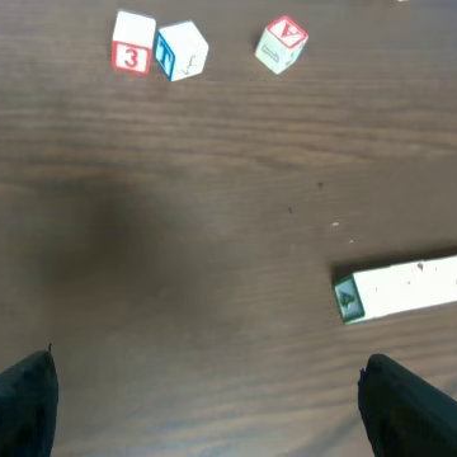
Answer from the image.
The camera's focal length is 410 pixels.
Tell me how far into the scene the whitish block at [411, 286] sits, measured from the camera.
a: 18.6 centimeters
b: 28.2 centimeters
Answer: b
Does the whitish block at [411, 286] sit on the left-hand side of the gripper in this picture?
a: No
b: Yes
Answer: a
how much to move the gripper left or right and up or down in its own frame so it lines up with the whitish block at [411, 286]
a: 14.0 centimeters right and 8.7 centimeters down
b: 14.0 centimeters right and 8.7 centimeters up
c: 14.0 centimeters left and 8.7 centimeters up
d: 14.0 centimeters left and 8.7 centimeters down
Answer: a
